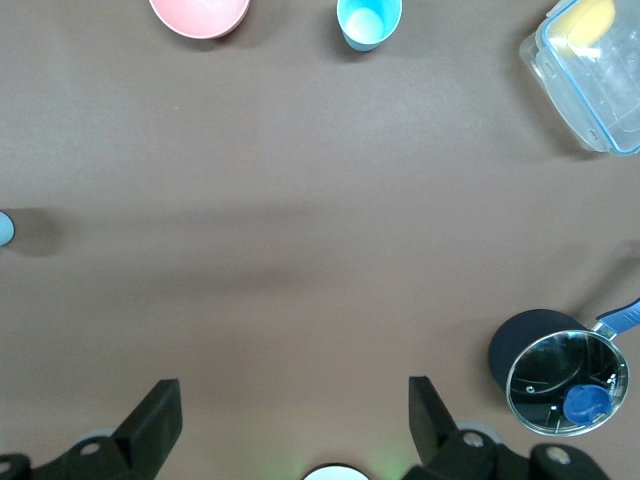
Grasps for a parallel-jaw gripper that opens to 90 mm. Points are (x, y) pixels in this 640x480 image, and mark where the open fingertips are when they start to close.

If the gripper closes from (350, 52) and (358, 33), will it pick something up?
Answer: Yes

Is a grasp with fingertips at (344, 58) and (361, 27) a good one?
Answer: Yes

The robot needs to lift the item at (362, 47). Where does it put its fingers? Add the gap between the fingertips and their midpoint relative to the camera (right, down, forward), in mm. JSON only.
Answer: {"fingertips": [[348, 52], [359, 33]], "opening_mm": 27, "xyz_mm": [41, -262, 507]}

